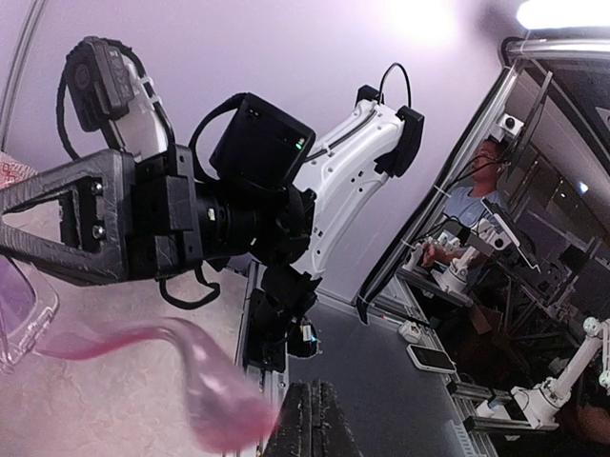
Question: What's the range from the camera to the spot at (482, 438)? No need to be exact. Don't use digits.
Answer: Fifty-six centimetres

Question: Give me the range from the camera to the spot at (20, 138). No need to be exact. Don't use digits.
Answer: Sixty centimetres

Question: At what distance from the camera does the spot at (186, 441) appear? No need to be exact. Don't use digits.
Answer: Thirty-two centimetres

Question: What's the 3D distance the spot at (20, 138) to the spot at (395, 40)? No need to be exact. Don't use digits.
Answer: Ninety centimetres

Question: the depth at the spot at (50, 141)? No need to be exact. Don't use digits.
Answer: Sixty-two centimetres

